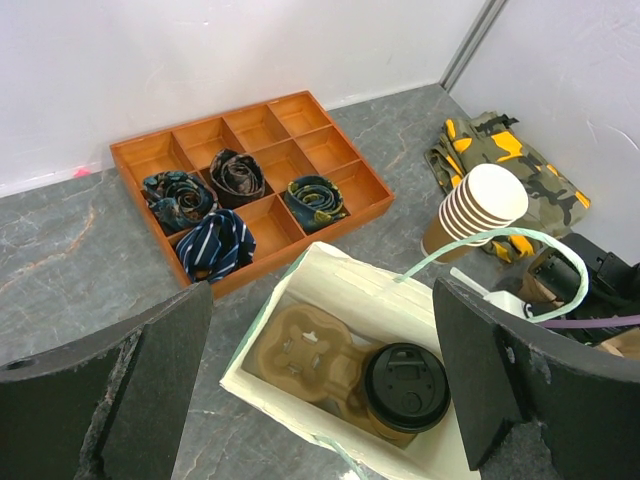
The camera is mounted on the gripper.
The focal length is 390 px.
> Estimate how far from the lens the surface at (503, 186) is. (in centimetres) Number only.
52.4
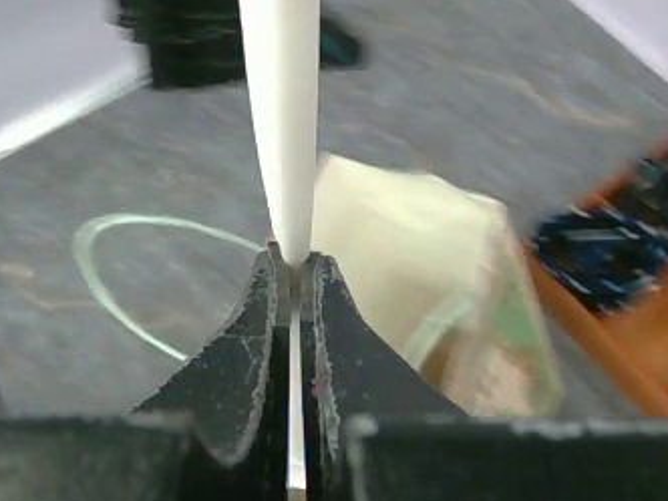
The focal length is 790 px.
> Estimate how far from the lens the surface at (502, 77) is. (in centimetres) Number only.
81.1
